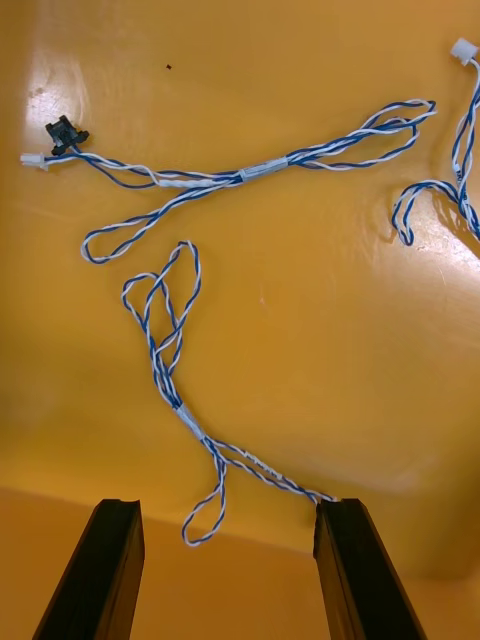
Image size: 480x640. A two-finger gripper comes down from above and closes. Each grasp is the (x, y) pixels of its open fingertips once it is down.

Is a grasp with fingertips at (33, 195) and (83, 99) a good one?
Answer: Yes

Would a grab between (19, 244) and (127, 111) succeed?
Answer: No

